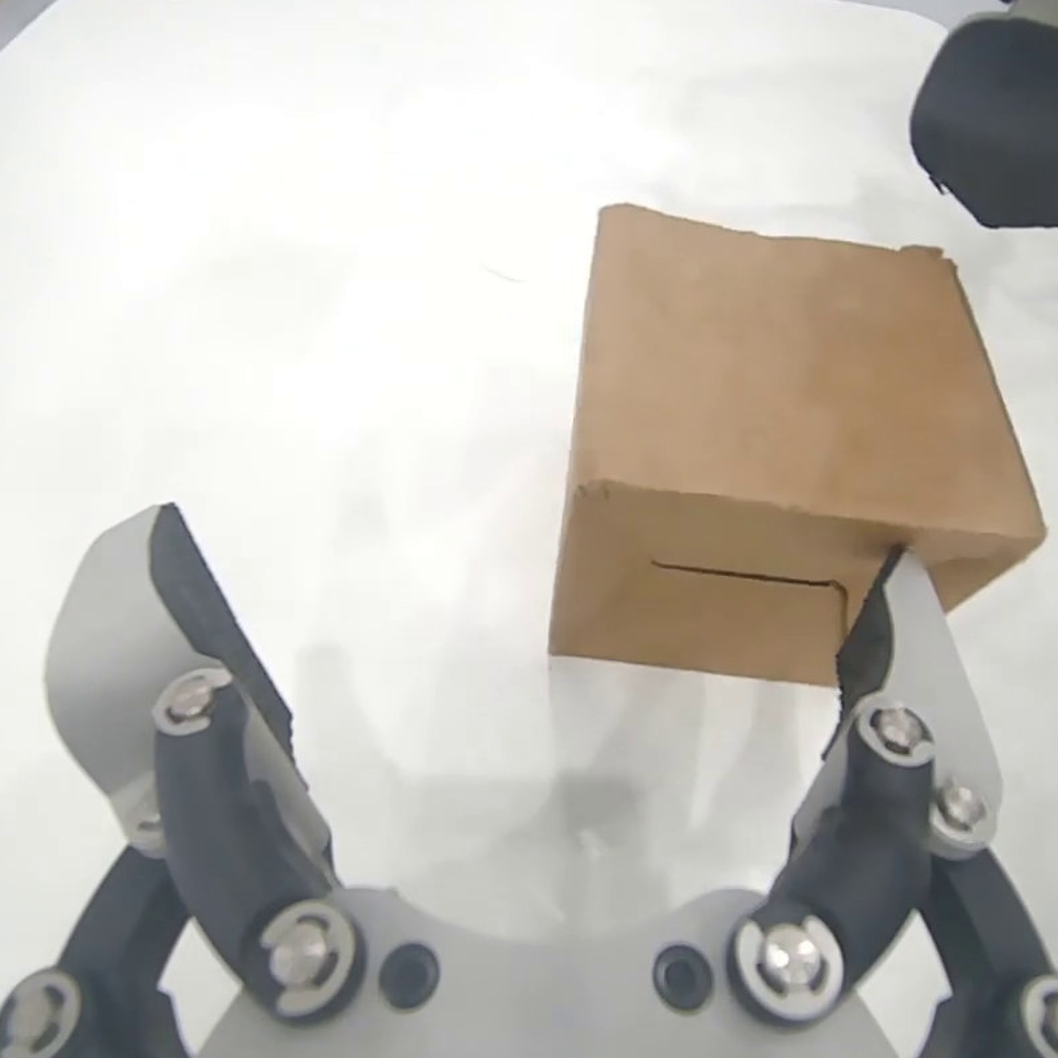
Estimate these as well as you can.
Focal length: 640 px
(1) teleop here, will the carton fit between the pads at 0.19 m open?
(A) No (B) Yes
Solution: B
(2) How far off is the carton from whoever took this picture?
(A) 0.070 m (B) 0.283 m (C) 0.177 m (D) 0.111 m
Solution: D
